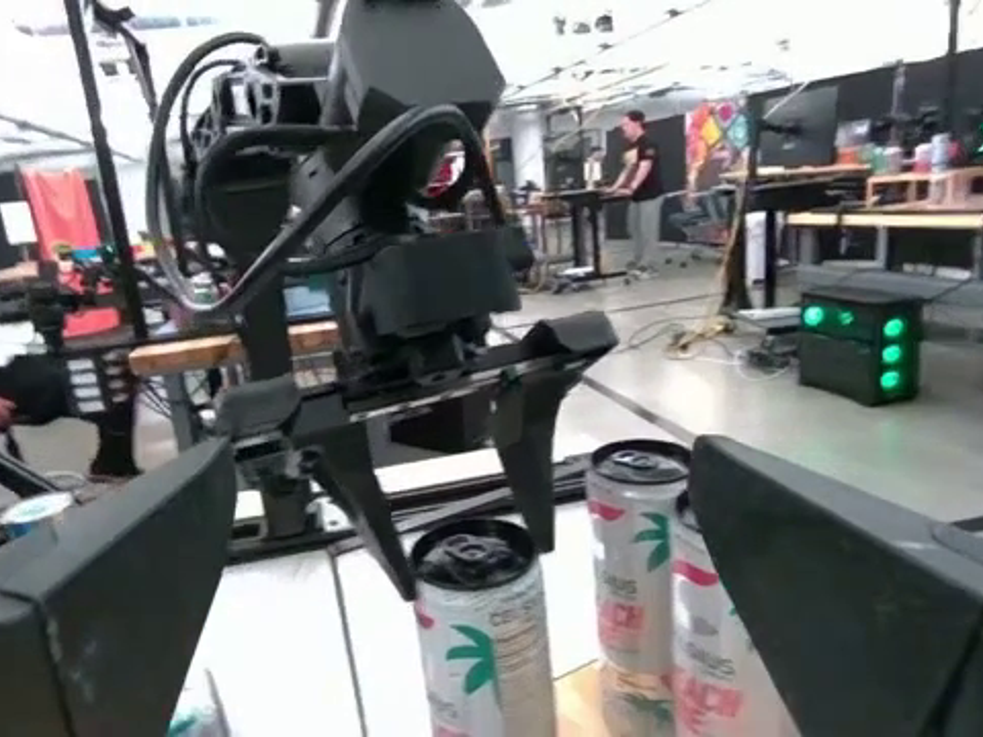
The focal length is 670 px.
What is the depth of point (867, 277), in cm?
298.2
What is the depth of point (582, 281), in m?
5.195
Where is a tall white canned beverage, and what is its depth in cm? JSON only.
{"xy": [728, 699], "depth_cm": 27.8}
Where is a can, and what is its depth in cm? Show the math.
Location: (482, 617)
Opposite edges: (418, 637), (544, 623)
Size in the image = sqrt((544 - 418)^2 + (637 - 623)^2) = 127 px
Physical size ≈ 5.2 cm
Depth = focal length * physical size / size in the image = 670 * 5.2 / 127 = 27.4 cm
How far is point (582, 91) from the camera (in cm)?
500.6
